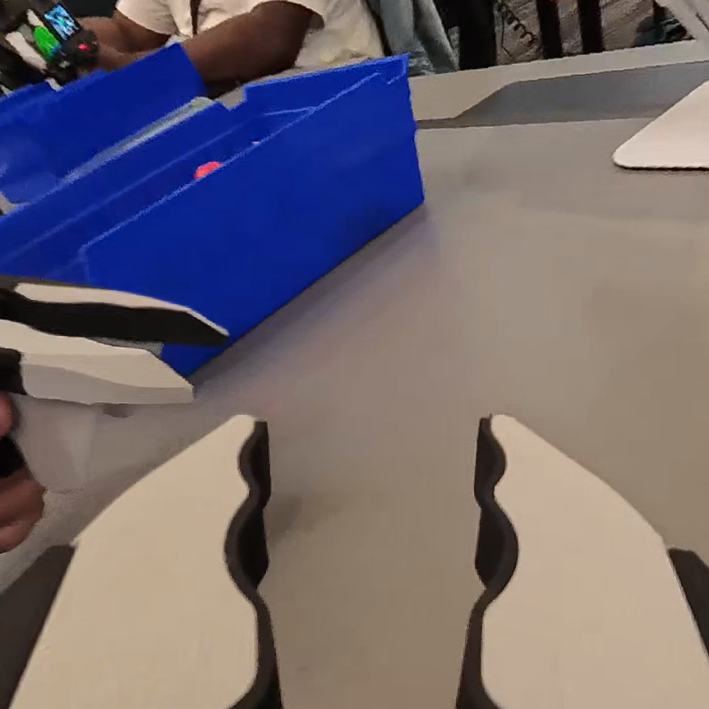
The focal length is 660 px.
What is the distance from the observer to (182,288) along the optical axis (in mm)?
426

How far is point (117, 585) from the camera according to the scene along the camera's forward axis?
0.08m

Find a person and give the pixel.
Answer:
(253, 8)

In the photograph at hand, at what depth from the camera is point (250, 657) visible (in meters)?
0.07

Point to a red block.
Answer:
(208, 170)

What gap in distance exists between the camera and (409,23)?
4.839 feet

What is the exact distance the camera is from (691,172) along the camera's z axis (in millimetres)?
446

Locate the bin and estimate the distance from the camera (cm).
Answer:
(253, 230), 45.4 cm

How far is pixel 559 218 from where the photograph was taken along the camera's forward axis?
0.45 meters

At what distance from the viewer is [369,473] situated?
297 mm

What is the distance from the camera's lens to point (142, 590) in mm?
81
